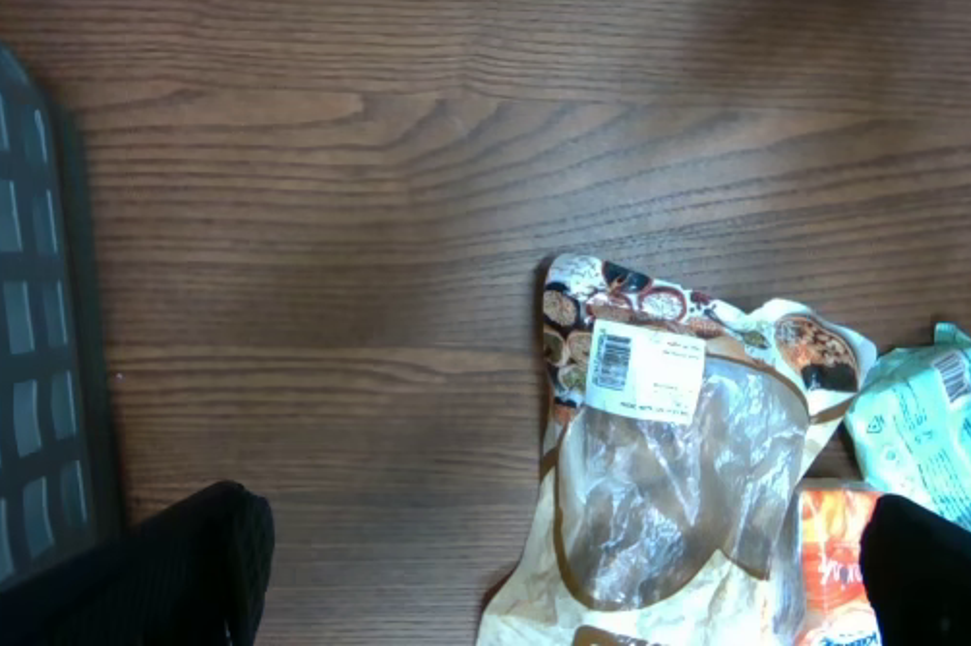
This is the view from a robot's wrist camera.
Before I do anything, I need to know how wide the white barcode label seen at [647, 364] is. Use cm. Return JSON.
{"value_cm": 4.8}
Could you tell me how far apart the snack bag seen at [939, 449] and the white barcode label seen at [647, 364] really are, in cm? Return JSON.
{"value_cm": 16.5}
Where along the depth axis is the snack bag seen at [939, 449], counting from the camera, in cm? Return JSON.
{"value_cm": 31.2}
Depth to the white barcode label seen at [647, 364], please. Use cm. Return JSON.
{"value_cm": 27.0}
